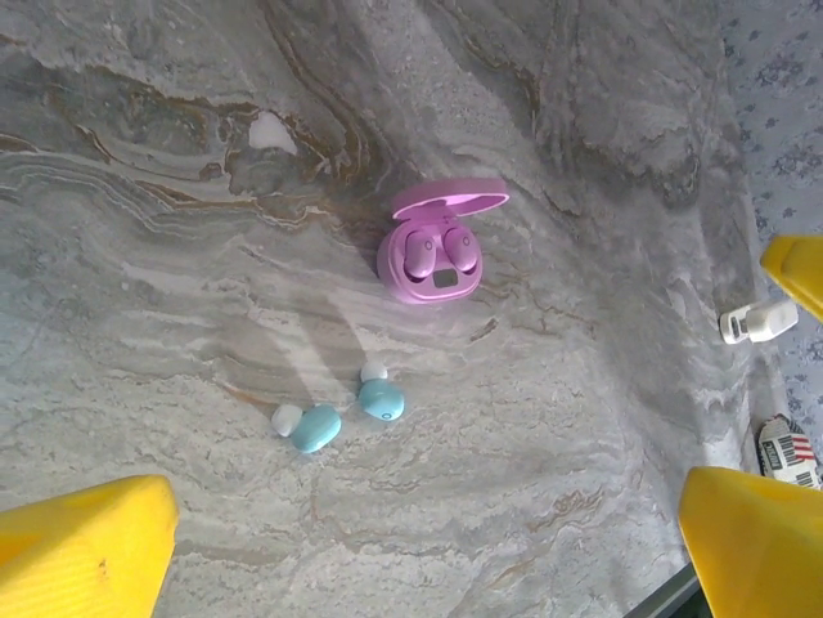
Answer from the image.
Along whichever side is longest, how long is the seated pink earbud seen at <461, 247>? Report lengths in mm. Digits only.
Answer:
22
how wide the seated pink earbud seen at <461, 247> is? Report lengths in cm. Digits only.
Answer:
1.6
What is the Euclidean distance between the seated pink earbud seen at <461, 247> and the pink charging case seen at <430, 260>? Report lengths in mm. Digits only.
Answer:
20
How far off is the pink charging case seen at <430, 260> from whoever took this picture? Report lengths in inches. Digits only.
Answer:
9.4
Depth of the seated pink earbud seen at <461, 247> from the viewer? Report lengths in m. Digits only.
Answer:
0.249
